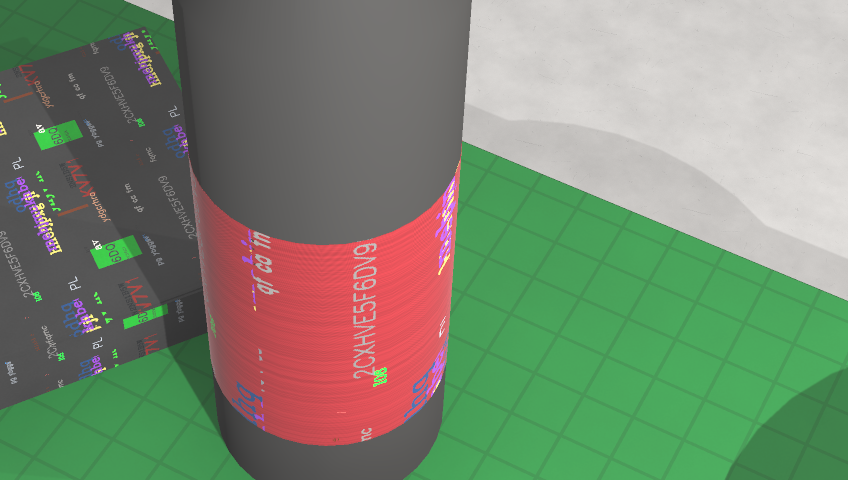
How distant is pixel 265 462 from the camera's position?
0.658 meters

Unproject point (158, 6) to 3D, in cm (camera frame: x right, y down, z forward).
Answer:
(-31.6, -27.8, 212.5)

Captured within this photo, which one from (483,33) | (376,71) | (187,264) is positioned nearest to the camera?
(376,71)

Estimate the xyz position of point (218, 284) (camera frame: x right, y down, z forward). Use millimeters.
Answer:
(-68, 15, 592)

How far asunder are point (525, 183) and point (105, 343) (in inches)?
7.71

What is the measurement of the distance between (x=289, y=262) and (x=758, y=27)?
1.659 m

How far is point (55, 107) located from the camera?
75.0 cm

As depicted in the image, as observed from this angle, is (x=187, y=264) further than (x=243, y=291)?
Yes

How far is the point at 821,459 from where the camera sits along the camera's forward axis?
0.687m

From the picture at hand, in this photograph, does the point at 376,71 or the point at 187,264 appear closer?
the point at 376,71

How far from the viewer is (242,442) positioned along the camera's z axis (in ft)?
2.167

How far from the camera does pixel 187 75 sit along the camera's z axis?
0.524 metres

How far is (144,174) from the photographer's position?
2.389 ft

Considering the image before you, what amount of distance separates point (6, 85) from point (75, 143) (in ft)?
0.151

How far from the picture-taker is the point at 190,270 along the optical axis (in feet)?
2.291

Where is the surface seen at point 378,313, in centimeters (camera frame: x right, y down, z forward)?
(-1.5, 2.4, 58.2)

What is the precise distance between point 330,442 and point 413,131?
15.7 cm

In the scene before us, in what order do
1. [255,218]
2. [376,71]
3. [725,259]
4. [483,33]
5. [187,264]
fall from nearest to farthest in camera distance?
[376,71], [255,218], [187,264], [725,259], [483,33]

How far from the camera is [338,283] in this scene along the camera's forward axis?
0.563m

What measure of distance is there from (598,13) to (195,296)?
1.506 m

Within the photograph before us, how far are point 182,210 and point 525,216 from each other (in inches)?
5.75

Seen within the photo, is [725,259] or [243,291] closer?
[243,291]

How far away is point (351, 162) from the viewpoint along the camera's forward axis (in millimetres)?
519
